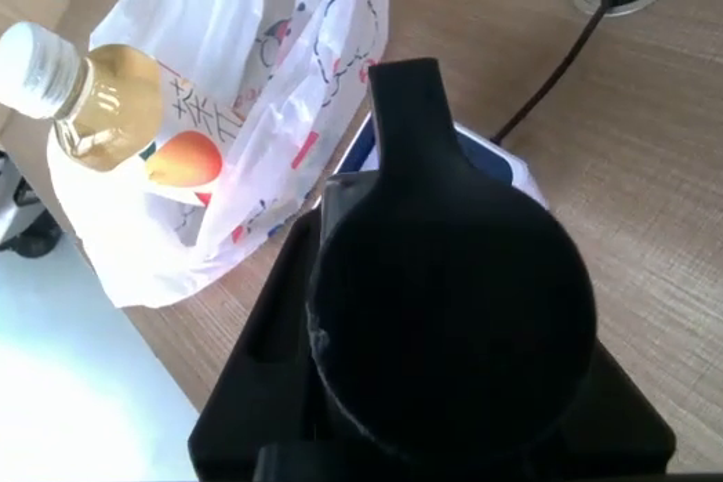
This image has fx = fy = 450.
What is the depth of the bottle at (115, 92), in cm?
24.1
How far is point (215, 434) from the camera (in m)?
0.07
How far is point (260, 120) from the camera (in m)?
0.27
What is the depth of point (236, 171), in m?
0.27
